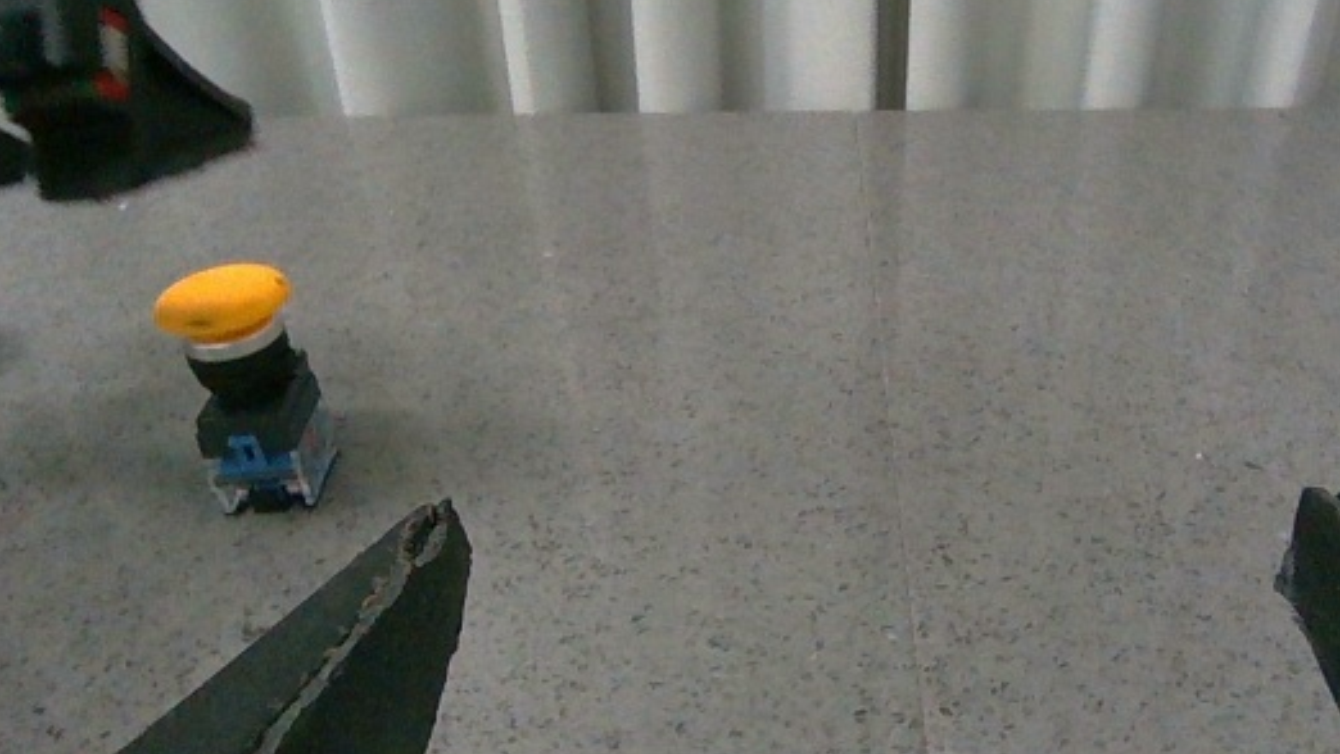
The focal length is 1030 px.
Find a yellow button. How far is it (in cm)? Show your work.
Pixel: (227, 301)
Endpoints: (157, 303), (283, 303)
Apparent size = 283 - 157 = 126 px
True size ~ 3.6 cm
Depth = focal length * true size / apparent size = 1030 * 3.6 / 126 = 29.4 cm
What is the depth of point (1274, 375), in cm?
40.0
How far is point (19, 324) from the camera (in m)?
0.449
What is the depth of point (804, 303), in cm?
45.2
